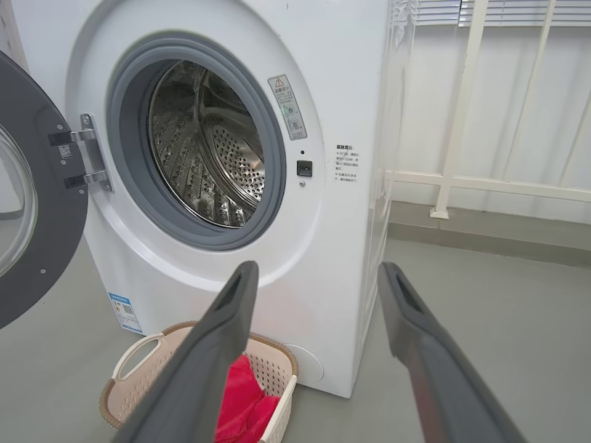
* **the surface at 146,329 z-depth:** 75 cm
* **the white railing located at 529,189 range from camera:** 117 cm
* **the surface at 79,348 depth beyond the surface at 141,88:** 22 cm
* **larger camera distance the surface at 148,239 or the surface at 564,296:** The surface at 564,296
* **distance camera to the surface at 361,51:** 35 cm
* **depth of the surface at 236,25:** 41 cm
